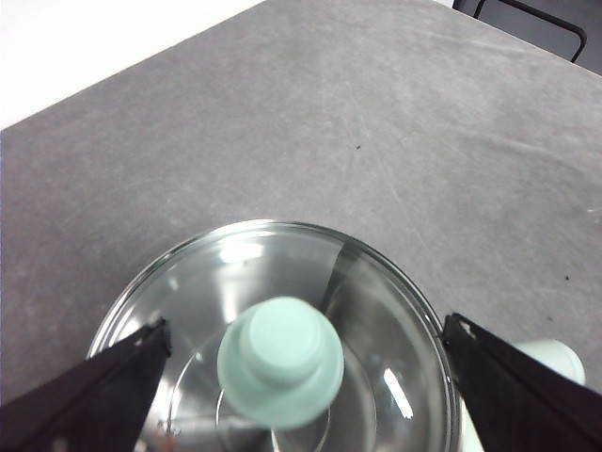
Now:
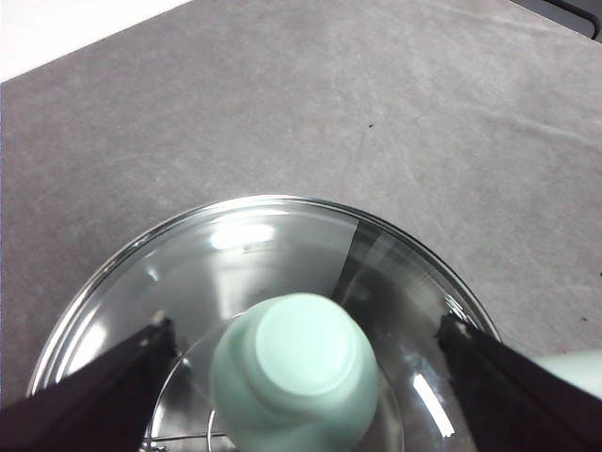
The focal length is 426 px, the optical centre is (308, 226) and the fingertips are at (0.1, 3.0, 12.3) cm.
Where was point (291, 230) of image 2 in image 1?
[283, 248]
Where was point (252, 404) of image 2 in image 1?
[247, 377]
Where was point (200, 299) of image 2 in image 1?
[209, 305]
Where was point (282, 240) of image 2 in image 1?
[276, 257]
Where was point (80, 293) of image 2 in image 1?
[119, 301]
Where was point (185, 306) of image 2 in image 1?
[198, 310]
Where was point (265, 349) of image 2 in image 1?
[256, 337]
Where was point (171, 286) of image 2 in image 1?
[186, 294]
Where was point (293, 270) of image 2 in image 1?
[286, 281]
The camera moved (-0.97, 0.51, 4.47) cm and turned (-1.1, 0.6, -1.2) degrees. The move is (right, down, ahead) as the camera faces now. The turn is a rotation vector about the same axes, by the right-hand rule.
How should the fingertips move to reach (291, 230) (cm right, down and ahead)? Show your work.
Same point in image 1: (283, 248)
Lens distortion: small, but the point shifts too little to triangulate reliably
Estimated depth: about 18.1 cm
Right of the camera = (x - centre x) * depth / focal length = (291 - 308) * 18.1 / 426 = -0.7 cm
Down from the camera = (y - centre y) * depth / focal length = (230 - 226) * 18.1 / 426 = 0.2 cm
Offset = (right, down, depth) - fingertips = (-0.7, 0.2, 18.1) - (0.1, 3.0, 12.3) = (-0.8, -2.8, 5.8) cm
Between the fingers? no
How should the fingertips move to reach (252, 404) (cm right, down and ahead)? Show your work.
Same point in image 1: (247, 377)
Lens distortion: small
With the camera's turn undone = (247, 377) rotated by (1.1, -0.6, 1.2) degrees = (240, 367)
Parallax in y = 367 - 404 = -37 px
Pixels from centre = 367 - 226 = 141 px
Depth = (focal length * move down - pixels from centre * move ahead) / parallax = (426 * 0.51 - 141 * 4.47) / (-37) = (217.26 - 630.27) / (-37) = -413.01 / (-37) = 11.2 cm
Right of the camera = (x - centre x) * depth / focal length = (252 - 308) * 11.2 / 426 = -1.5 cm
Down from the camera = (y - centre y) * depth / focal length = (404 - 226) * 11.2 / 426 = 4.7 cm
Offset = (right, down, depth) - fingertips = (-1.5, 4.7, 11.2) - (0.1, 3.0, 12.3) = (-1.6, 1.7, -1.1) cm
Between the fingers? maybe
